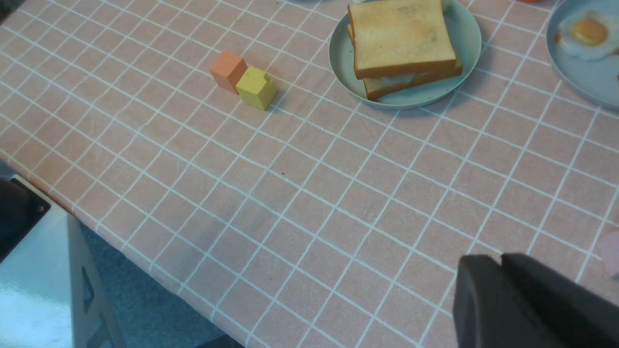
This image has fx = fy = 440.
How far away does the sandwich at pixel (401, 40) sit from the point where this was shot, in meters? No need to be exact. Tell me briefly. -> Roughly 0.52 meters.
Work out whether the spot at pixel (146, 282) or the spot at pixel (46, 134) is the more distant one. Tell me briefly. -> The spot at pixel (146, 282) is the more distant one.
please estimate depth for the spot at pixel (226, 112)
Measure in meters. No need to be exact. Tell me briefly. -> I'd estimate 0.58 meters.
Depth estimate for the spot at pixel (500, 30), please. Measure in meters. No need to be exact. Tell me briefly. -> The camera is 0.55 meters from the spot at pixel (500, 30).
I'd like the distance from the camera to the spot at pixel (81, 30). Measure in meters. No need to be exact. Tell me briefly. -> Roughly 0.70 meters.
